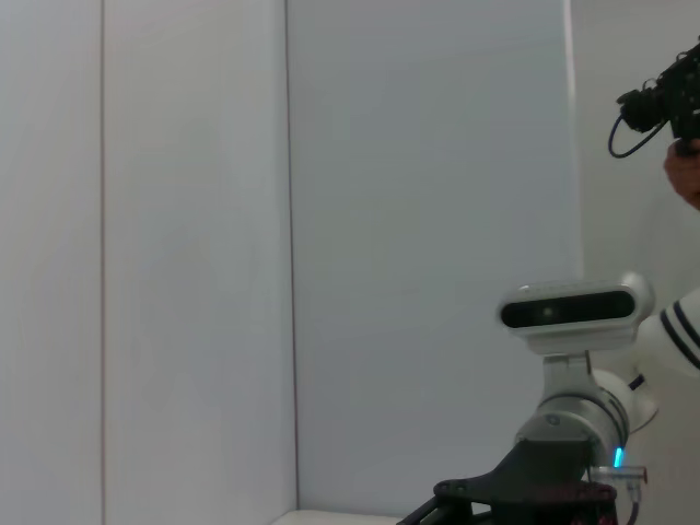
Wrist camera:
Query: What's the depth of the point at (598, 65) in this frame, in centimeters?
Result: 175.9
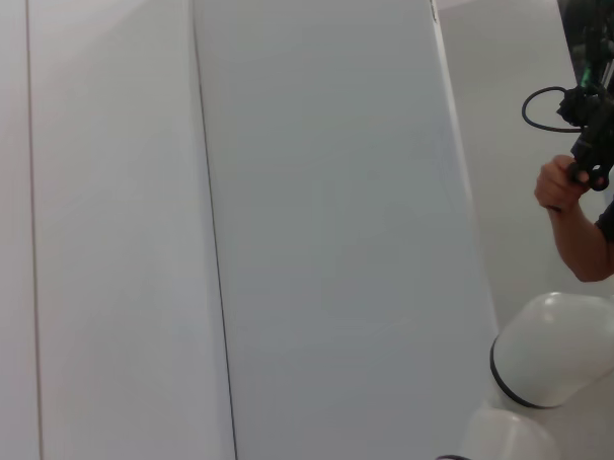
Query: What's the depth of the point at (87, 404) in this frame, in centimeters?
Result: 62.5
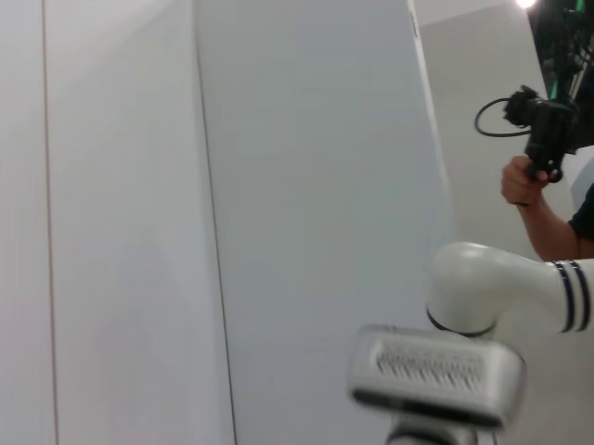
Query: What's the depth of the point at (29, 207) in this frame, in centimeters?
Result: 57.9
